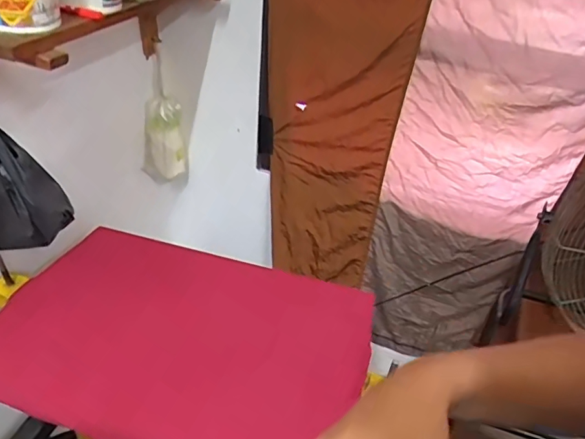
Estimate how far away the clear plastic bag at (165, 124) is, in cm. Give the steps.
Edges: (159, 50), (155, 180)
Actual size ~ 36.6 cm
Size in the image = sqrt((159 - 155)**2 + (180 - 50)**2) = 130 px
Focal length ~ 480 px
Distance = focal length * actual size / size in the image = 480 * 36.6 / 130 = 135.1 cm
